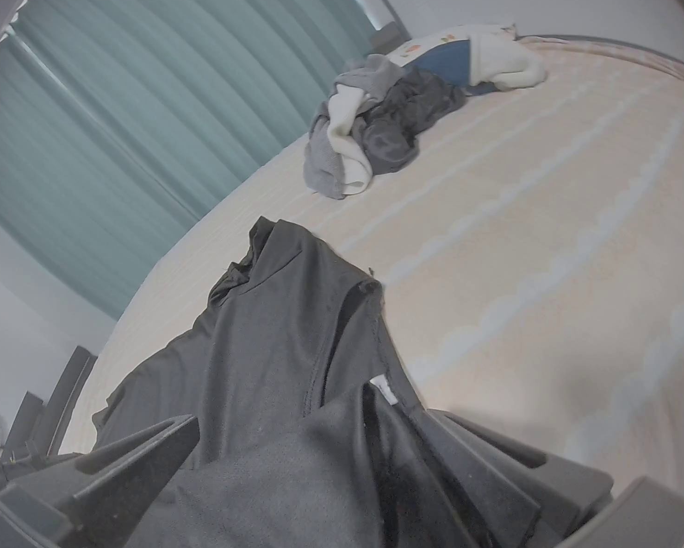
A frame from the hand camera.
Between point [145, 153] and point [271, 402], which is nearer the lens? Point [271, 402].
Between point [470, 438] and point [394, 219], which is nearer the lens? Point [470, 438].
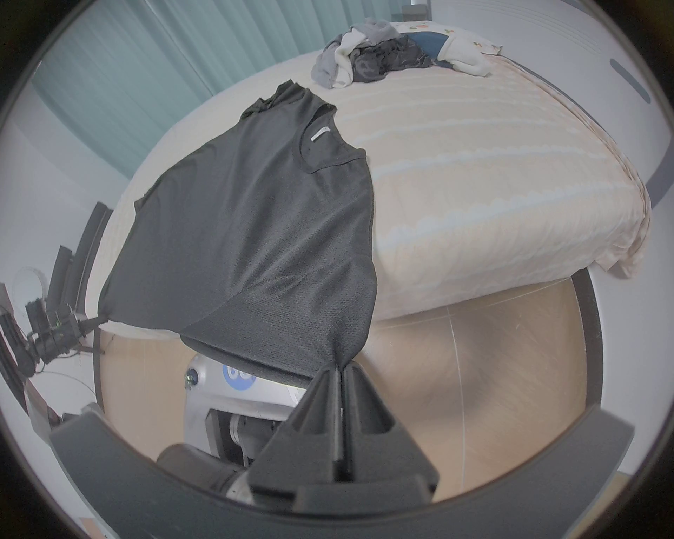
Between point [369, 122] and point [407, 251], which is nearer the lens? Point [407, 251].
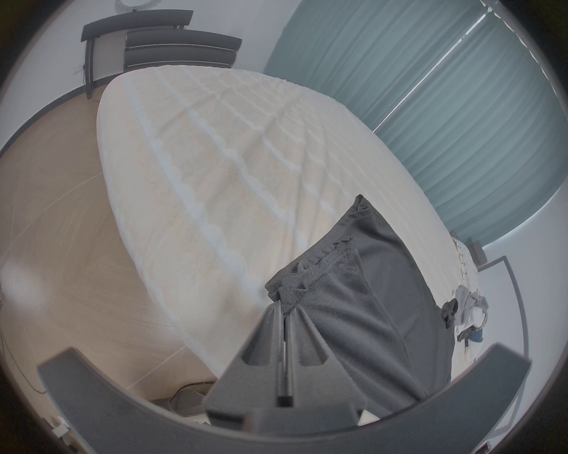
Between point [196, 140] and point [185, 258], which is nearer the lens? Point [185, 258].
